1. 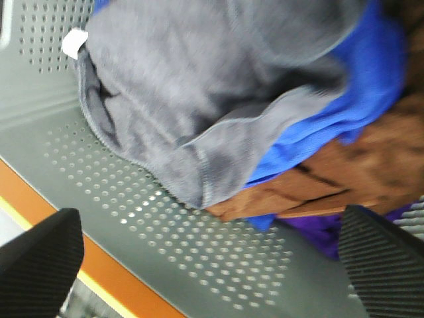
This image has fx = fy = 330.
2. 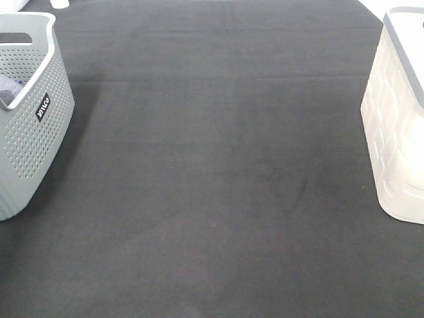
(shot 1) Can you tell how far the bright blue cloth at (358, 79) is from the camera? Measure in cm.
22.6
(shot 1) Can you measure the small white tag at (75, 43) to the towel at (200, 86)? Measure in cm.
13.1
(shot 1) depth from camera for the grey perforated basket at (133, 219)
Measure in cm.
27.6
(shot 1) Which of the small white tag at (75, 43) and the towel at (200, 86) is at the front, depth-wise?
towel
